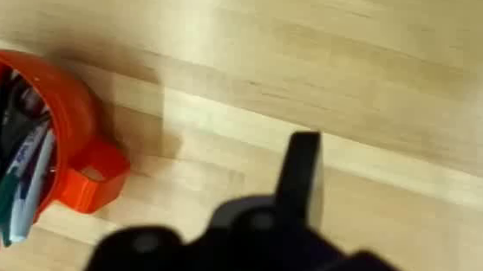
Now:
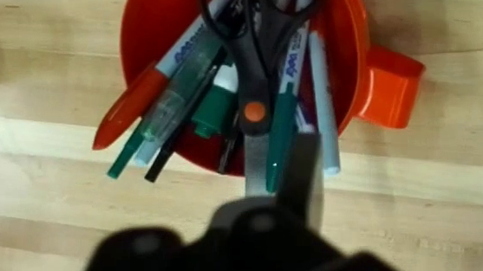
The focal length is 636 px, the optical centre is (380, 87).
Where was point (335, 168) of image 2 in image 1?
[20, 237]
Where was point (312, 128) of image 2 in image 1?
[21, 202]
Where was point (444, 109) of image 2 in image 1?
[153, 197]
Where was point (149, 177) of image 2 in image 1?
out of view
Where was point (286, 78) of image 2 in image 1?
[14, 163]
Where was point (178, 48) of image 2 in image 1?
out of view
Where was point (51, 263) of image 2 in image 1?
out of view
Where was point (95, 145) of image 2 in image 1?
out of view
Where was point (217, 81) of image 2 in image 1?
out of view
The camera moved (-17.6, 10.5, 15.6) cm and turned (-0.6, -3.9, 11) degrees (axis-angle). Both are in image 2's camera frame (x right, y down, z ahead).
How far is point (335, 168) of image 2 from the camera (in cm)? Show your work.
In image 1: (20, 237)
Lens distortion: small
Without the rotation = (20, 237) rotated by (0.6, 3.9, -11) degrees = (109, 285)
Shift in x = 109 - 335 = -226 px
Pixels from centre = 109 - 380 = -271 px
Depth = (focal length * move right - pixels from centre * move ahead) / shift = (636 * (-17.6) - (-271) * 15.6) / (-226) = (-11193.6 - (-4227.6)) / (-226) = -6966 / (-226) = 30.8 cm
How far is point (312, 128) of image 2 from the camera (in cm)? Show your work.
In image 1: (21, 202)
Lens distortion: small
Without the rotation = (21, 202) rotated by (0.6, 3.9, -11) degrees = (103, 251)
Shift in x = 103 - 312 = -209 px
Pixels from centre = 103 - 380 = -277 px
Depth = (focal length * move right - pixels from centre * move ahead) / shift = (636 * (-17.6) - (-277) * 15.6) / (-209) = (-11193.6 - (-4321.2)) / (-209) = -6872.4 / (-209) = 32.9 cm
